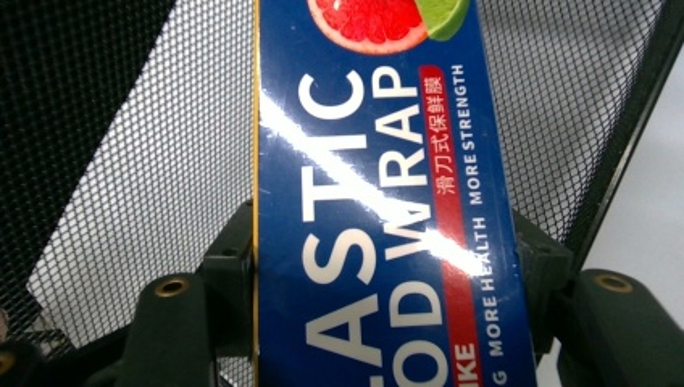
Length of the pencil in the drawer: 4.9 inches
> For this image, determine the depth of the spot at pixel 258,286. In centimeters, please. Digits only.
7.5
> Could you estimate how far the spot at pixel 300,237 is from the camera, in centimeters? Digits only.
7.6
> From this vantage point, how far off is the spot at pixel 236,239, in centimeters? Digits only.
7.8
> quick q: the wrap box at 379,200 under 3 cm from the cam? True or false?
False
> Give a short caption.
Blue food wrap box held by a gripper
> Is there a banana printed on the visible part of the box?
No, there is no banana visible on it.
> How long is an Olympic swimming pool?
50 meters
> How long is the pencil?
4.9 inches
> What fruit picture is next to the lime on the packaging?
A cut grapefruit
